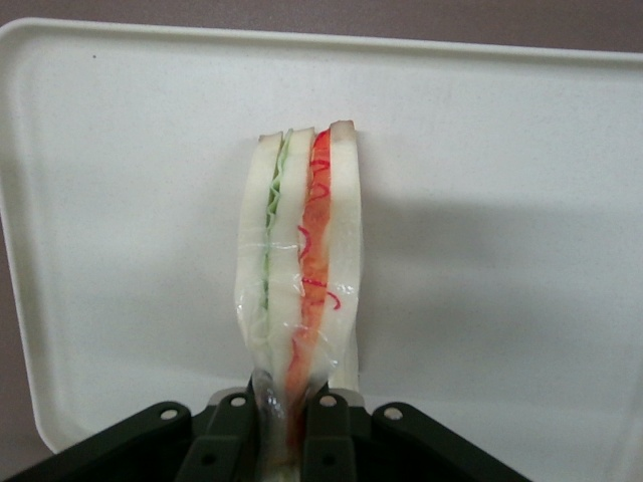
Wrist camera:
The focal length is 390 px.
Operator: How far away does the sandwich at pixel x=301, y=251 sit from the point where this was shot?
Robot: roughly 13.7 centimetres
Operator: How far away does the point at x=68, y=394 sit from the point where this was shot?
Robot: roughly 25.4 centimetres
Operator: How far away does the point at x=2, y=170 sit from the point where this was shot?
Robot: roughly 21.1 centimetres
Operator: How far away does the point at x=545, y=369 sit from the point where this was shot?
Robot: roughly 22.2 centimetres
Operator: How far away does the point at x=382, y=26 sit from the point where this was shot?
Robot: roughly 18.2 centimetres
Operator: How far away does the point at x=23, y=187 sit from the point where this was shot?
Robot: roughly 21.6 centimetres
